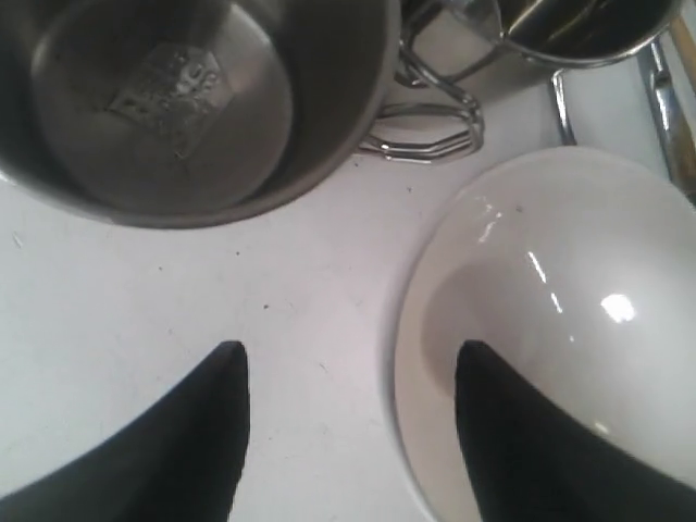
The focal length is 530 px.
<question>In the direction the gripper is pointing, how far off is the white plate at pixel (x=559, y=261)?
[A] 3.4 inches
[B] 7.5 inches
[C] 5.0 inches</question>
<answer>[A]</answer>
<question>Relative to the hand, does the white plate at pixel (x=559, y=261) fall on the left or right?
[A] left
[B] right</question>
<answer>[B]</answer>
